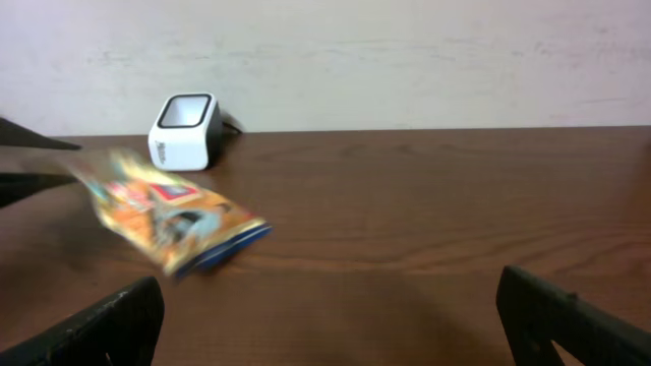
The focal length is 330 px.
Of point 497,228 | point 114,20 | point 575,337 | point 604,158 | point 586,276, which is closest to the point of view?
point 575,337

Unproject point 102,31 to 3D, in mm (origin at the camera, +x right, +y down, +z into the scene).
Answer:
(-360, -246, 534)

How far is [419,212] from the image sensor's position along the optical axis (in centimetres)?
38.9

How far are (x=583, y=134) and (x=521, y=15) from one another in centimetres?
22.9

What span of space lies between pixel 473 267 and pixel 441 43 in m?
0.37

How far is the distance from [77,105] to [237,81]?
31.1cm

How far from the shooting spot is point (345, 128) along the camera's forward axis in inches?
23.85

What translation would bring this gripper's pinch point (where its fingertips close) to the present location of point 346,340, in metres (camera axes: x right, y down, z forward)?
(0.019, 0.088, 0.161)

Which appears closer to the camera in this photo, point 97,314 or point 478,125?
point 97,314

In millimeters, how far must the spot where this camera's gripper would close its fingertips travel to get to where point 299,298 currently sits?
209

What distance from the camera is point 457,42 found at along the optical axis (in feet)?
1.70

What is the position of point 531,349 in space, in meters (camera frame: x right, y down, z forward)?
(0.052, 0.042, 0.082)

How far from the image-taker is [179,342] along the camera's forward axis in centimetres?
26.1

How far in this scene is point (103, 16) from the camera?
1.714 ft

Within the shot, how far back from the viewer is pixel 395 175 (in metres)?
0.47

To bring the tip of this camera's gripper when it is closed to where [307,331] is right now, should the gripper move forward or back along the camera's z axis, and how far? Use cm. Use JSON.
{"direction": "forward", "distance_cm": 16.9}

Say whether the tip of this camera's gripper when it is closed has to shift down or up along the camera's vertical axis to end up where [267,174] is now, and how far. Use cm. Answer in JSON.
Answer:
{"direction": "up", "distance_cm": 4.6}

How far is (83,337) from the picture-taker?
0.07m

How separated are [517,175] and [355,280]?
11.62 inches

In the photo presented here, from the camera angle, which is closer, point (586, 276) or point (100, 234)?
point (586, 276)

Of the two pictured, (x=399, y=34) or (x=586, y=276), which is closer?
(x=586, y=276)

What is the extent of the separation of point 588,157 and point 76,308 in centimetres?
66.4

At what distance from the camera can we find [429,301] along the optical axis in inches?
11.13

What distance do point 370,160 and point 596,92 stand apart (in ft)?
1.33

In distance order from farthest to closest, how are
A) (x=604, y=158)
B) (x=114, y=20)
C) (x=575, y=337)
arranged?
(x=114, y=20) > (x=604, y=158) > (x=575, y=337)

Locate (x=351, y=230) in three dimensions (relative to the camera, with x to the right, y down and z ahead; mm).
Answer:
(32, 54, 367)

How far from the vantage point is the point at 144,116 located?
61.1 centimetres
